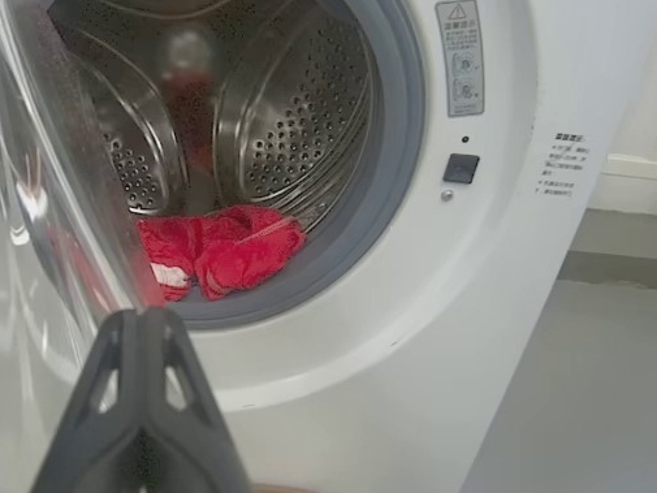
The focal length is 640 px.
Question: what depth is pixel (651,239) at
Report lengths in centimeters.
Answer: approx. 171.2 cm

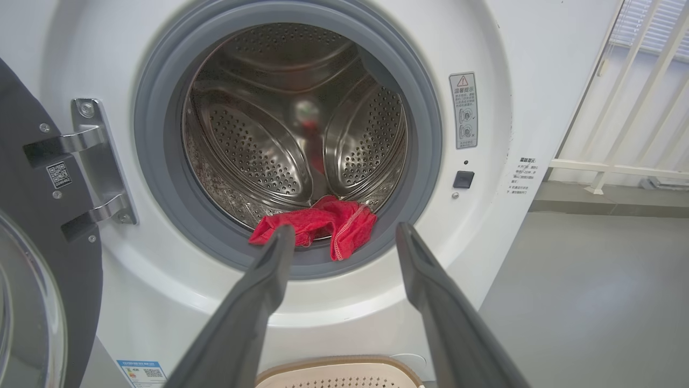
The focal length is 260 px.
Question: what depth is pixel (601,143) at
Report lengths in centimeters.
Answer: approx. 142.9 cm

